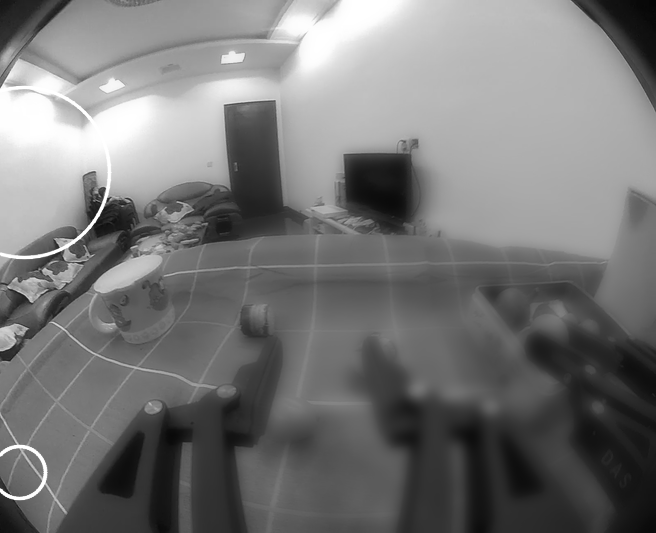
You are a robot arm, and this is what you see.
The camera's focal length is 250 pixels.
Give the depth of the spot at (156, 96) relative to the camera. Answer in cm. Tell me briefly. Around 259 cm.
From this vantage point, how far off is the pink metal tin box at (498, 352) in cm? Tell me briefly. Maybe 18 cm.
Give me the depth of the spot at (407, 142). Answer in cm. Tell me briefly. 143 cm from the camera.
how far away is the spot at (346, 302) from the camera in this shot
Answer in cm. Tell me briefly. I'd estimate 29 cm.
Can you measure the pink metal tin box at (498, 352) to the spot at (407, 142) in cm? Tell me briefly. Looks like 165 cm.
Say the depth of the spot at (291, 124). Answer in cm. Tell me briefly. Around 334 cm.
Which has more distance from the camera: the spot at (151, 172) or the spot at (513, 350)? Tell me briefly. The spot at (151, 172) is the farther one.
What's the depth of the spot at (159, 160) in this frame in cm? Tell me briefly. Maybe 308 cm.
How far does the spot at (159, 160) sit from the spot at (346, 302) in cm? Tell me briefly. Around 430 cm.
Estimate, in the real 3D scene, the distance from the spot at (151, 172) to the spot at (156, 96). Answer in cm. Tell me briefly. About 136 cm, straight-line.
